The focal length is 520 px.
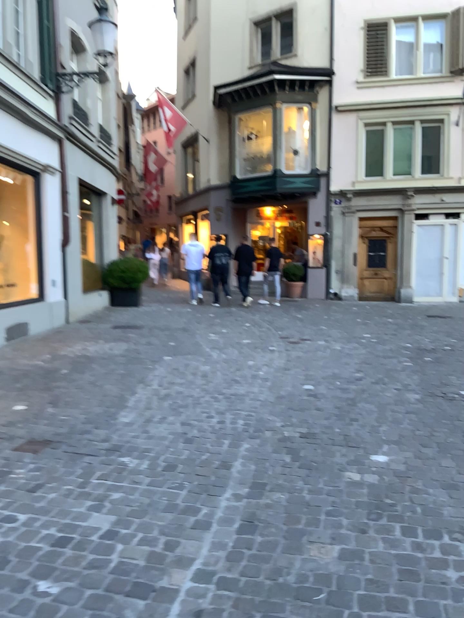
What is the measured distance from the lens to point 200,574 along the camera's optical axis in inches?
79.2

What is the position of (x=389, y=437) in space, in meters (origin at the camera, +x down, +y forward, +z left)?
(0.89, 3.38, -1.04)

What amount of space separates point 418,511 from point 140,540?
1.28m

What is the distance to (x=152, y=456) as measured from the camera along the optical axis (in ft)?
10.2

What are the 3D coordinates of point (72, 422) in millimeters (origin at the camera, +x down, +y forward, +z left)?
(854, 3656, 1125)

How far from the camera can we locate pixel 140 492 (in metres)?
2.65

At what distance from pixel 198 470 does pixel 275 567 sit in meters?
0.95

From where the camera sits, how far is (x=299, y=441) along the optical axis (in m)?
3.34

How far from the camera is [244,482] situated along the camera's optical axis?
2771 millimetres

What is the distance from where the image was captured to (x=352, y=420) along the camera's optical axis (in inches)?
147

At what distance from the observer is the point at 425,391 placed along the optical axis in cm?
445

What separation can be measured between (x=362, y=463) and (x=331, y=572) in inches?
41.1

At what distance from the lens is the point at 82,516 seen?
2408 millimetres

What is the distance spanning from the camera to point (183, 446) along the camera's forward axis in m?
3.27

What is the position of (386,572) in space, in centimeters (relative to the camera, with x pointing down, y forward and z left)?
(104, 199, -60)
